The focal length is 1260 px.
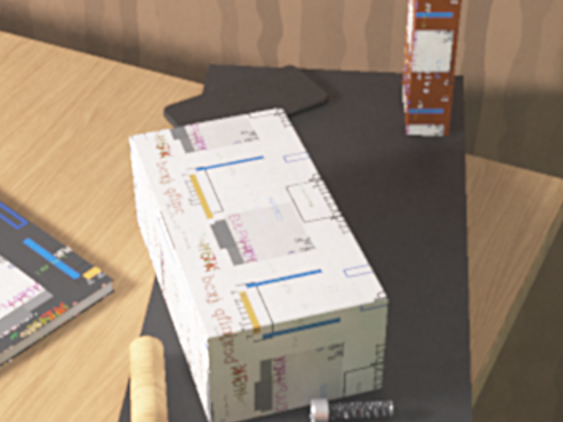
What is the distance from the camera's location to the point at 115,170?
114.2cm

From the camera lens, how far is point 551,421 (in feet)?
5.501

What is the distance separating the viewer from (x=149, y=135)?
3.361 ft

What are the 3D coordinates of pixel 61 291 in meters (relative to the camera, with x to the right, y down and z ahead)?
(-0.175, 0.064, 0.998)

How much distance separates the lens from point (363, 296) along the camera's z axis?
2.874 feet

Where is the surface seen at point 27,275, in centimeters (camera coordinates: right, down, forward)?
(-20.5, 5.2, 101.2)

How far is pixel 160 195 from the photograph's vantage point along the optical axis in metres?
0.963

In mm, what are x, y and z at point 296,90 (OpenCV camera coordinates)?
(14, -117, 1223)

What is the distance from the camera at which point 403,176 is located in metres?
1.130

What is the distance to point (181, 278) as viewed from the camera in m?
0.903

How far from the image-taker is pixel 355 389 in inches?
36.41

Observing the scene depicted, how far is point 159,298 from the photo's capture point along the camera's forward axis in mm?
1008
